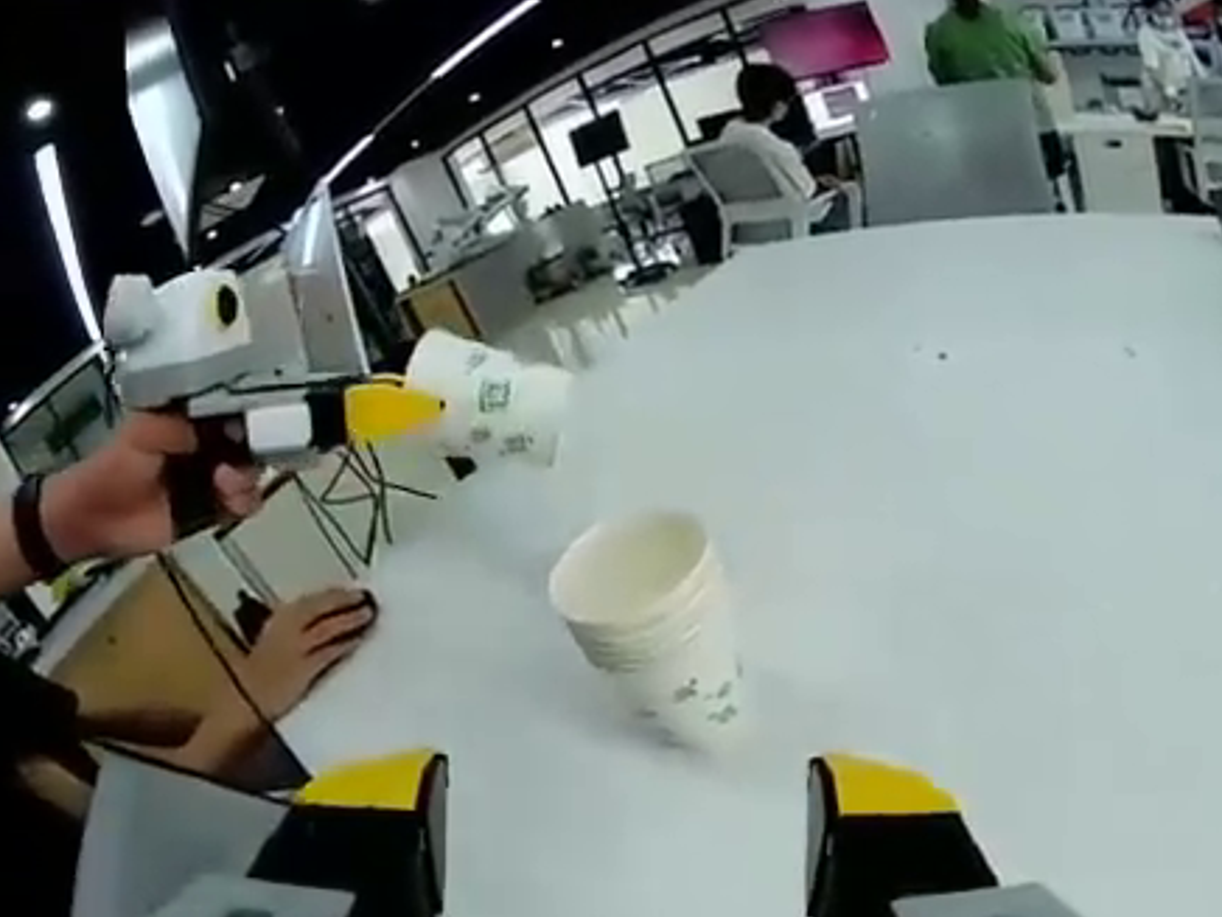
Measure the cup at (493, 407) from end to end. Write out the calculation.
True span ≈ 8.6 cm
Edges: (403, 378), (558, 428)
Span in pixels = √((558 - 403)² + (428 - 378)²) = 163 px
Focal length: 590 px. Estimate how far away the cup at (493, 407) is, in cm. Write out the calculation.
Depth = focal length · true span / span in pixels = 590 · 8.6 / 163 = 31.1 cm
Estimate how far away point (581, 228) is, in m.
5.183
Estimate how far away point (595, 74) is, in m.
4.722
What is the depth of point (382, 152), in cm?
539.1
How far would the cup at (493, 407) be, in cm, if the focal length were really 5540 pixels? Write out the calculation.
Depth = focal length · true span / span in pixels = 5540 · 8.6 / 163 = 292.3 cm
